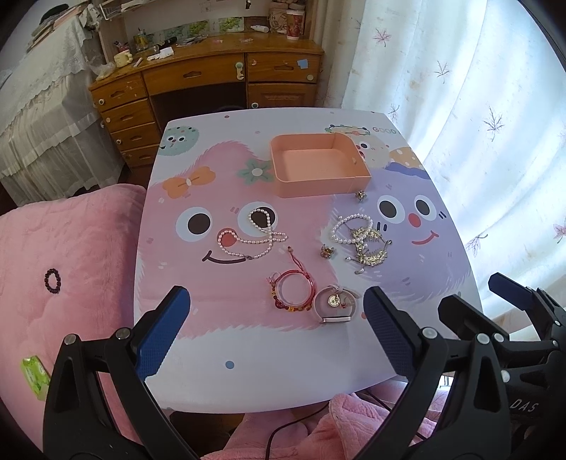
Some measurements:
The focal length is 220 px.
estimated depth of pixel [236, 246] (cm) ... 34
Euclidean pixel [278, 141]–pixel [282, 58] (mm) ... 641
